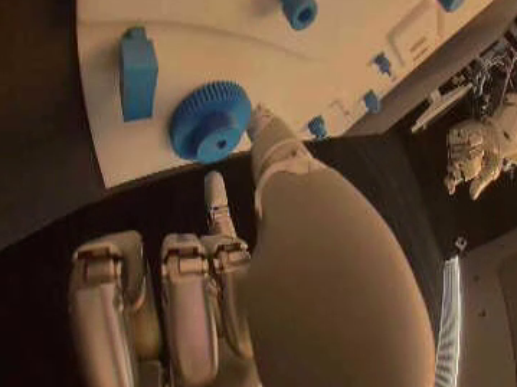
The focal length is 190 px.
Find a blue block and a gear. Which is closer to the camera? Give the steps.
Blue block: at (138, 72), depth ≈ 5.1 cm
Gear: at (209, 123), depth ≈ 11.0 cm
Depths: 5.1 < 11.0
Answer: blue block
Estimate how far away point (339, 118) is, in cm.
27.5
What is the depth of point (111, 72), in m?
0.061
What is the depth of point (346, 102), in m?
0.236
